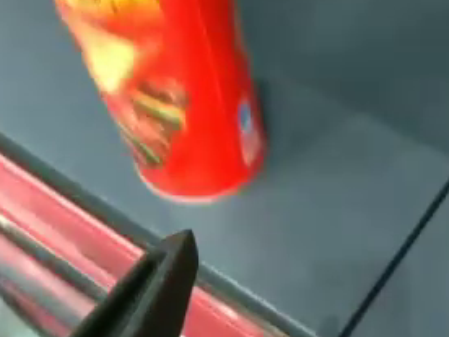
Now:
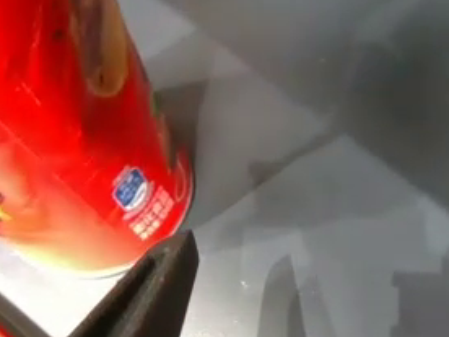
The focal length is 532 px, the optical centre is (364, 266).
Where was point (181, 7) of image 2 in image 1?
hidden
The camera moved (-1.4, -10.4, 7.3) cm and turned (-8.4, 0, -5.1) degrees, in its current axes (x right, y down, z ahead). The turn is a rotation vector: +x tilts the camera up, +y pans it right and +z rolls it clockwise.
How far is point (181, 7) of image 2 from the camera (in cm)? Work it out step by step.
Match in image 1: hidden, so can't triangulate
Depth: about 21.1 cm
